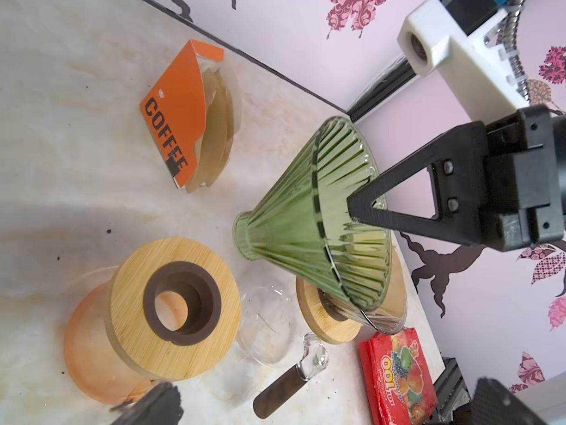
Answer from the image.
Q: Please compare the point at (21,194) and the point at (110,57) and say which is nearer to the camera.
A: the point at (21,194)
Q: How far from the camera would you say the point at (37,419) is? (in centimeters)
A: 24.5 centimeters
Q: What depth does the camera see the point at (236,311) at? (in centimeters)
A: 27.1 centimeters
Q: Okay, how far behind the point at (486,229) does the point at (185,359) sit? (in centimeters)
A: 6.7 centimeters
